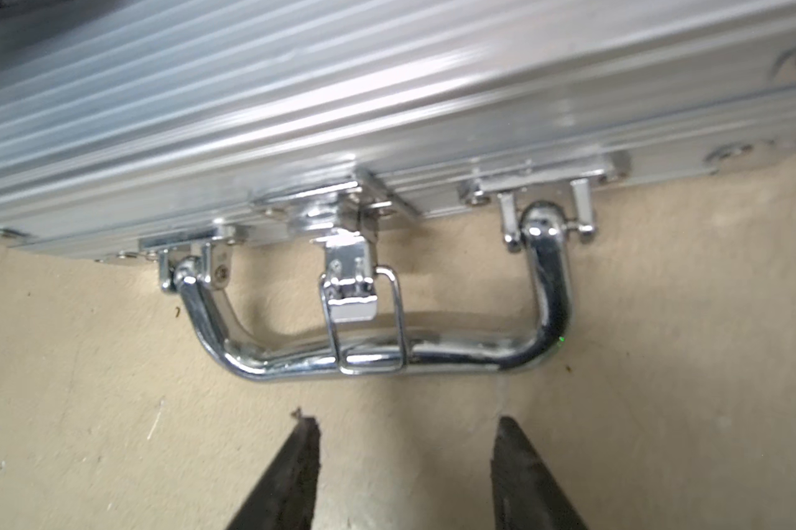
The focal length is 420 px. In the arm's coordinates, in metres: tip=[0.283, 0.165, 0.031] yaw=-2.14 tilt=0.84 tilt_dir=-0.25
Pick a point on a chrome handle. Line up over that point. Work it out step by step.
Chrome handle: pixel (360, 350)
Where the gripper would land: (434, 436)
Error right in the picture ≈ -0.019 m
Error up in the picture ≈ 0.021 m
Picture right, in the arm's axes = (cos(yaw), sin(yaw)) = (cos(-2.14), sin(-2.14)) = (-0.539, -0.842)
Picture up, in the arm's axes = (-sin(yaw), cos(yaw)) = (0.842, -0.539)
Move = error right × picture right + error up × picture up = -0.019 × (-0.539, -0.842) + 0.021 × (0.842, -0.539) = (0.028, 0.005) m
Goal = tip + move = (0.283, 0.165) + (0.028, 0.005) = (0.311, 0.170) m
Distance to move = √(0.028² + 0.005²) = 0.028 m
Lined up already (within 0.02 m)? 0.028 ≥ 0.02, so no
